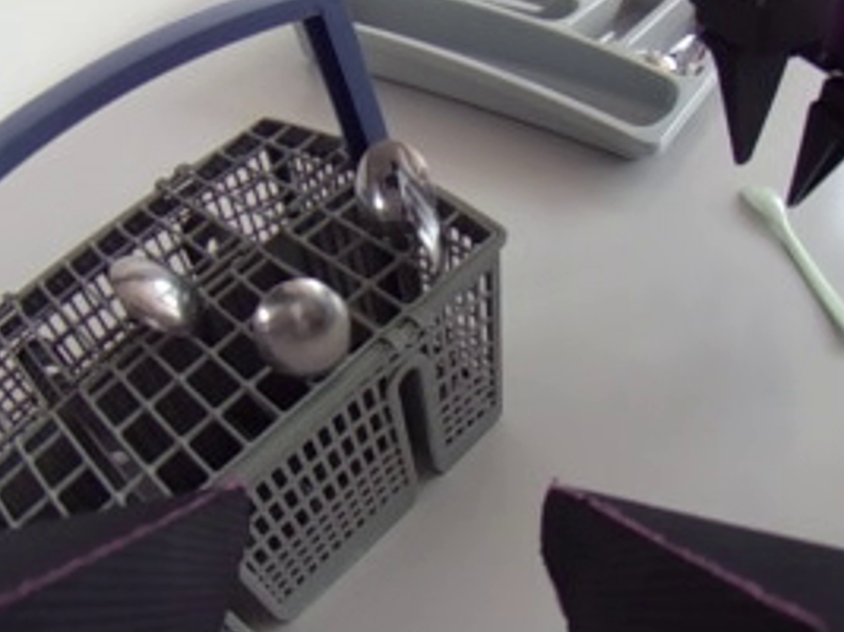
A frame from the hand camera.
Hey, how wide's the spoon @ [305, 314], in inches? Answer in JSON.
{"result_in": 1.1}
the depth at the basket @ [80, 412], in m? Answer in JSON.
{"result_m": 0.233}
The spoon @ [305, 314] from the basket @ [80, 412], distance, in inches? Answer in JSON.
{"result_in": 3.8}
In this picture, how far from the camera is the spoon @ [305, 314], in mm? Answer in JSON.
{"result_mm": 203}
